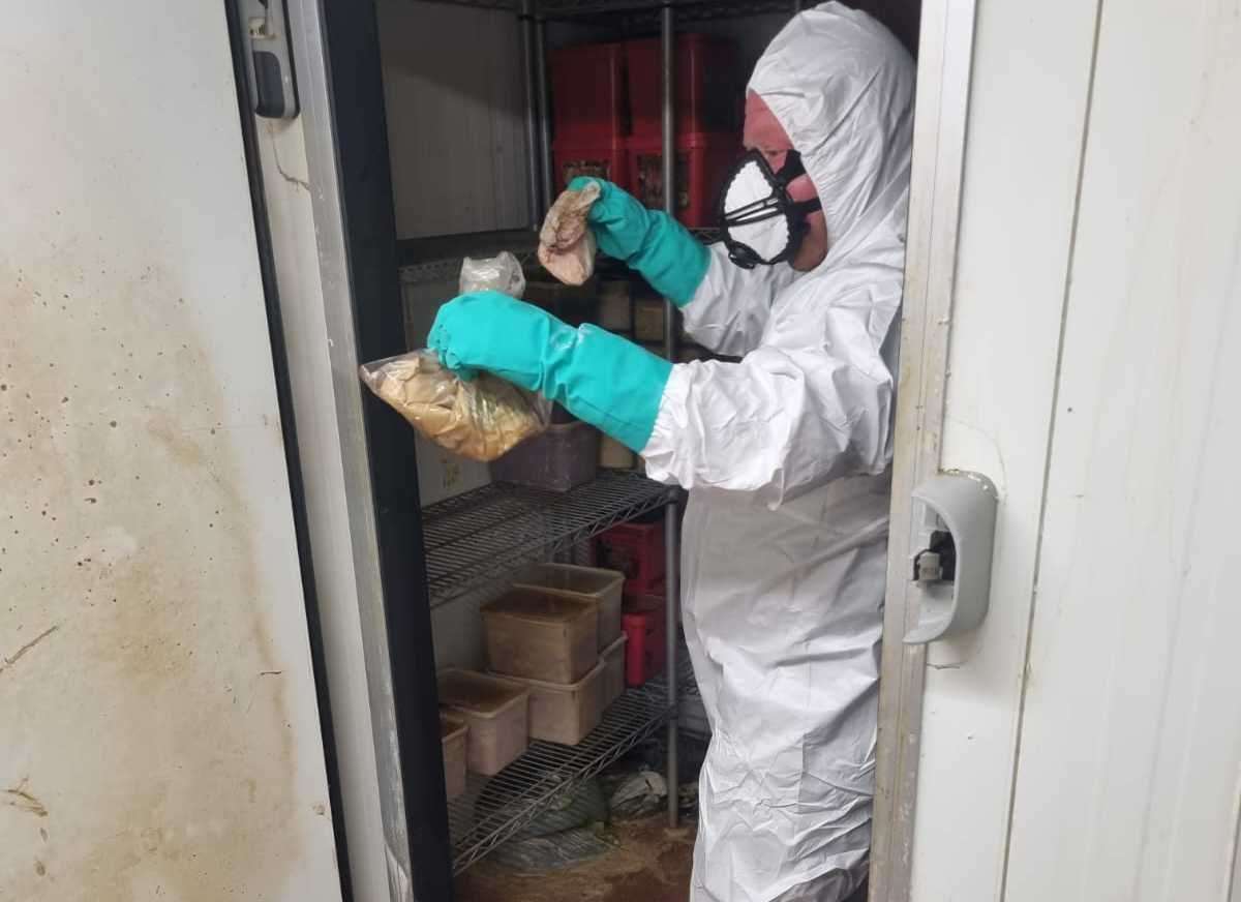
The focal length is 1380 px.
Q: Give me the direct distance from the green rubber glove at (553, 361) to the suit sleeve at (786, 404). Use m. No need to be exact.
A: 0.28 meters.
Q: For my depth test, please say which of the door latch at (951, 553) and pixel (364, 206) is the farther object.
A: Pixel (364, 206).
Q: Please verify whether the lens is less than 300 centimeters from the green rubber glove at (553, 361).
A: Yes.
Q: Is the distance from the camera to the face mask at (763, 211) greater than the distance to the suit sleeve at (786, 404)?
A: Yes.
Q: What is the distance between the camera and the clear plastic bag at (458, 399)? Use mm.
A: 1700 millimeters.
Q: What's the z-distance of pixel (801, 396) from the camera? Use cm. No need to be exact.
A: 159 centimeters.
